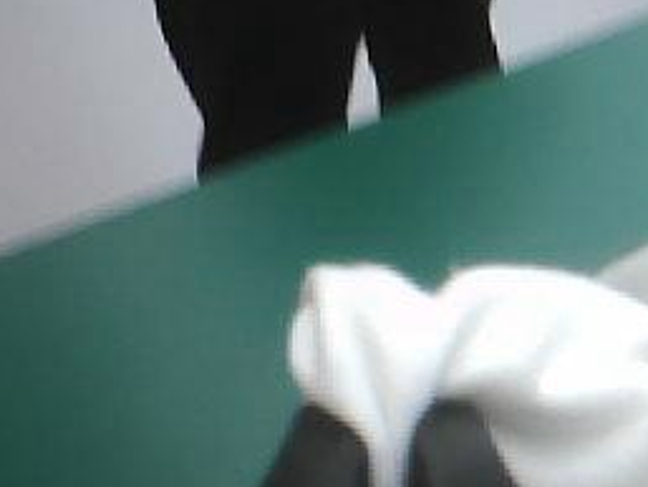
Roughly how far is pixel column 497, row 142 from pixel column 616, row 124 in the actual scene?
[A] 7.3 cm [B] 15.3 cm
A
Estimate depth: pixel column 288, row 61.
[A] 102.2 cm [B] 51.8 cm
A
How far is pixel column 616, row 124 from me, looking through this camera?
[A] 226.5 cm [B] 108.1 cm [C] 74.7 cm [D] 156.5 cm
C
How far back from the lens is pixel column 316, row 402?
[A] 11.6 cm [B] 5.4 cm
A
